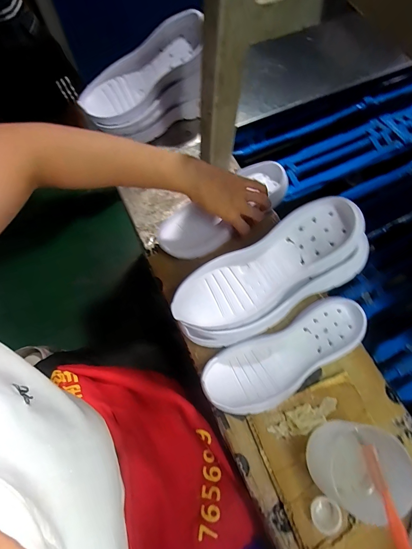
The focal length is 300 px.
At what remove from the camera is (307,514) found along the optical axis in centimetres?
38.3

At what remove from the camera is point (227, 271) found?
42.6 centimetres

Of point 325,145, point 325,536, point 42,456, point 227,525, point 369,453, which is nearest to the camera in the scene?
point 42,456

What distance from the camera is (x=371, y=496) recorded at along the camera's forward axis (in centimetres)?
37.4

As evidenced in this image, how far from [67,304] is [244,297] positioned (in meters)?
1.107

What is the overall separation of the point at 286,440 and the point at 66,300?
1156 millimetres

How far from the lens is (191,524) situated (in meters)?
0.417

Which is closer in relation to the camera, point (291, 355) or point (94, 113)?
point (291, 355)

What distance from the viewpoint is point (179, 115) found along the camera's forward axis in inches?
23.87

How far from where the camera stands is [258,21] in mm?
306

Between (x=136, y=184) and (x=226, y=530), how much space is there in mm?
491

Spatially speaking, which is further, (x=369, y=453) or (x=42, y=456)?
(x=369, y=453)

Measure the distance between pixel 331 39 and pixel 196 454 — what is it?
907 millimetres

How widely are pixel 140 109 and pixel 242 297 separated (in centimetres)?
38.3

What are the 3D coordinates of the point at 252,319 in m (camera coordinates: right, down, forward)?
(0.061, 0.060, 0.398)

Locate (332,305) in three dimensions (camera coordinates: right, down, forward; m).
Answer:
(0.195, 0.048, 0.465)

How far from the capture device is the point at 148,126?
0.567m

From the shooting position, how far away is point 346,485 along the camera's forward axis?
15.18 inches

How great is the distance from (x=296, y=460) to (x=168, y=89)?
0.626m

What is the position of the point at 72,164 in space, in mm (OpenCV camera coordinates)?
(-140, -115, 317)

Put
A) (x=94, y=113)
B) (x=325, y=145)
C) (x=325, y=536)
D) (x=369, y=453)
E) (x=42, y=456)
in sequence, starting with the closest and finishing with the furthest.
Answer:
(x=42, y=456) → (x=369, y=453) → (x=325, y=536) → (x=94, y=113) → (x=325, y=145)

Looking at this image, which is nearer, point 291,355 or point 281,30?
point 281,30

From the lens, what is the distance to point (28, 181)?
29.9cm
